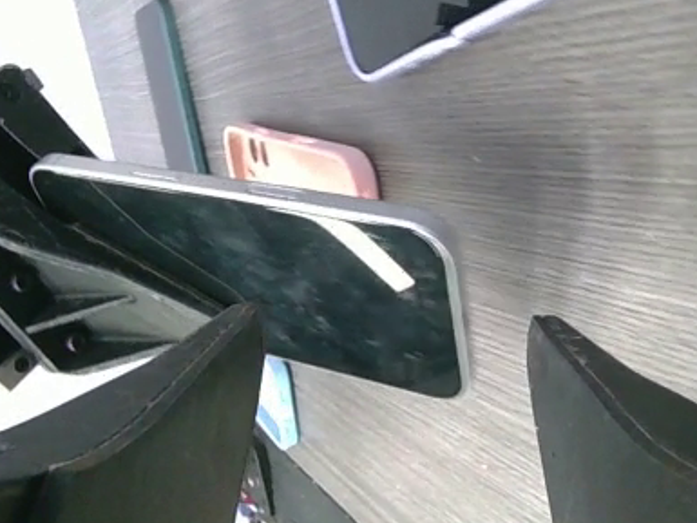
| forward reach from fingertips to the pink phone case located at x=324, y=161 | 14.8 cm |
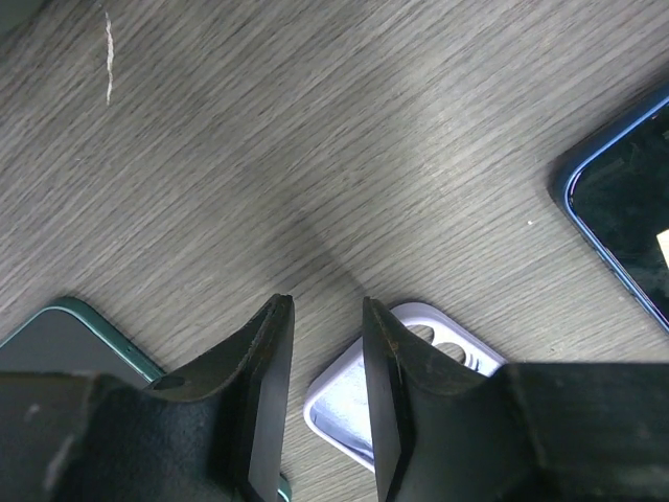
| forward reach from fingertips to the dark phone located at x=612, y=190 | 1.2 cm |
